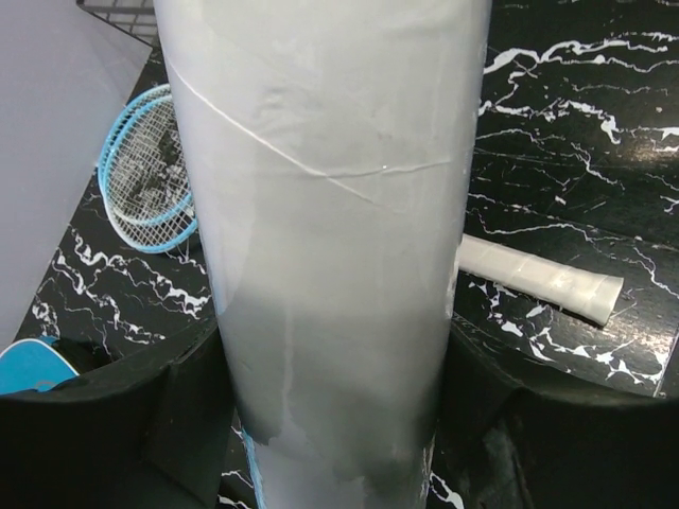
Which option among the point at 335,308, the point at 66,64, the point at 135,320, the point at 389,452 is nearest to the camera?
the point at 335,308

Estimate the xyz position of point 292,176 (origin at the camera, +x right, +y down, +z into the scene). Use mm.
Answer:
(-8, -14, 70)

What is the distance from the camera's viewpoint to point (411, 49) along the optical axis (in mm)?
63

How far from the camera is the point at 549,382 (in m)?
0.08

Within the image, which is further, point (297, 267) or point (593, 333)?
point (593, 333)

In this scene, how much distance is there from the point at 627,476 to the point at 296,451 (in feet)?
0.25

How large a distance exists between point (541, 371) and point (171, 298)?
446 millimetres

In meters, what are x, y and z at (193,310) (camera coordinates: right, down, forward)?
(-0.158, 0.056, 0.443)

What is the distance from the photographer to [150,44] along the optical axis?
620 millimetres

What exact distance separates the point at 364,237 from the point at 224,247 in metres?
0.03

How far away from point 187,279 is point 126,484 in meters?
0.41

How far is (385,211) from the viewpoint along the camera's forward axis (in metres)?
0.07

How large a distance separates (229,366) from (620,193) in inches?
11.40

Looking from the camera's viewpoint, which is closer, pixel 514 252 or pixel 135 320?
pixel 514 252

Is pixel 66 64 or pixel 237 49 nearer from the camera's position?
pixel 237 49

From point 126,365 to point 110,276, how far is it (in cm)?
50.9

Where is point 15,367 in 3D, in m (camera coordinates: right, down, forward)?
(-0.425, 0.142, 0.533)

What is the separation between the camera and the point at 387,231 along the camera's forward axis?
77mm

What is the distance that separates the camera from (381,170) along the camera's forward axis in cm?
7.1

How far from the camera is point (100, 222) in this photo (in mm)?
571

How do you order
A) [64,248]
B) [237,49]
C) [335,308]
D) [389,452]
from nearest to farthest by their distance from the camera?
[237,49], [335,308], [389,452], [64,248]

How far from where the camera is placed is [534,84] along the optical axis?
329 mm

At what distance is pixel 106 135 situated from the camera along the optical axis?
615mm
